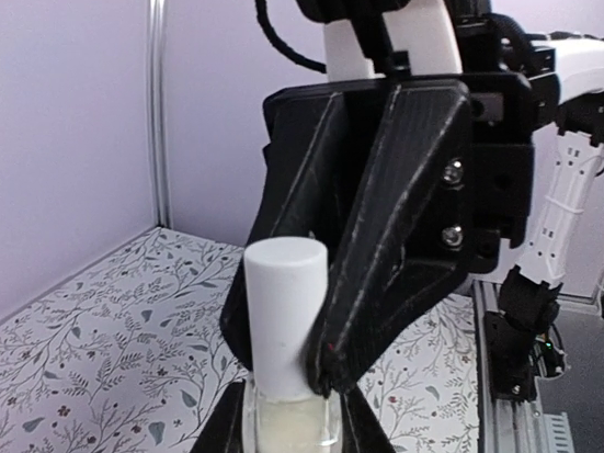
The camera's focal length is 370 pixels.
pixel (467, 341) z-depth: 21.0 inches
distance camera to pixel (377, 215): 3.0 inches
pixel (467, 341) → pixel (226, 133) length: 24.0 inches
camera range to pixel (167, 215): 35.0 inches
measured depth of pixel (332, 133): 4.2 inches
farther from viewpoint pixel (226, 133) vs pixel (447, 363): pixel (226, 133)
pixel (550, 411) distance to camera: 15.2 inches
